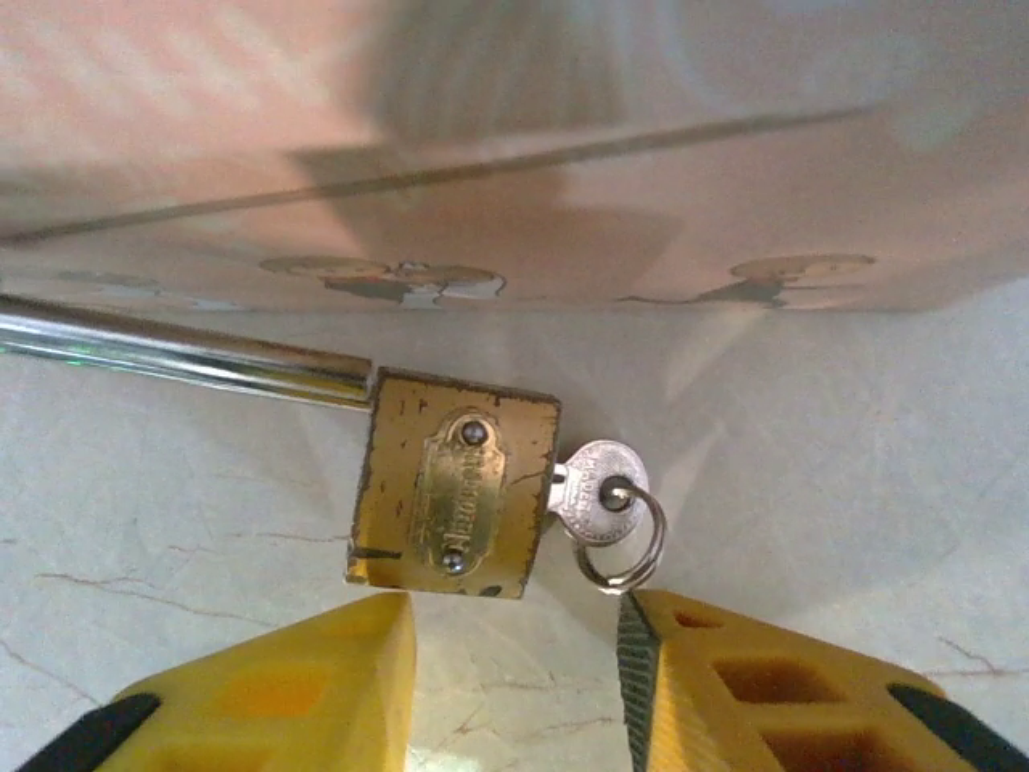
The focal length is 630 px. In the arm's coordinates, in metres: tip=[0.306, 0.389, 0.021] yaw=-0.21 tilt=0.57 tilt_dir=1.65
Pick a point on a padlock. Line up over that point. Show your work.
Padlock: pixel (450, 483)
Going straight down, the gripper lands at: (523, 615)
Gap right in the image ≈ -0.007 m
Gap up in the image ≈ 0.022 m
Image right, in the arm's axes = (cos(yaw), sin(yaw)) = (cos(-0.21), sin(-0.21)) = (0.978, -0.208)
Image up, in the arm's axes = (-sin(yaw), cos(yaw)) = (0.208, 0.978)
Move = gap right × image right + gap up × image up = -0.007 × (0.978, -0.208) + 0.022 × (0.208, 0.978) = (-0.002, 0.023) m
Goal = tip + move = (0.306, 0.389) + (-0.002, 0.023) = (0.304, 0.412) m
Length of the move = √((-0.002)² + 0.023²) = 0.023 m
Lined up before the move (within 0.02 m)? 0.023 ≥ 0.02, so no
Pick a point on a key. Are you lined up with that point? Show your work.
Key: pixel (594, 481)
Going straight down, the gripper lands at: (523, 615)
Gap right in the image ≈ 0.011 m
Gap up in the image ≈ 0.022 m
Image right, in the arm's axes = (cos(yaw), sin(yaw)) = (cos(-0.21), sin(-0.21)) = (0.978, -0.208)
Image up, in the arm's axes = (-sin(yaw), cos(yaw)) = (0.208, 0.978)
Move = gap right × image right + gap up × image up = 0.011 × (0.978, -0.208) + 0.022 × (0.208, 0.978) = (0.015, 0.019) m
Goal = tip + move = (0.306, 0.389) + (0.015, 0.019) = (0.321, 0.408) m
Length of the move = √(0.015² + 0.019²) = 0.024 m
Lined up (within 0.02 m)? 0.024 ≥ 0.02, so no
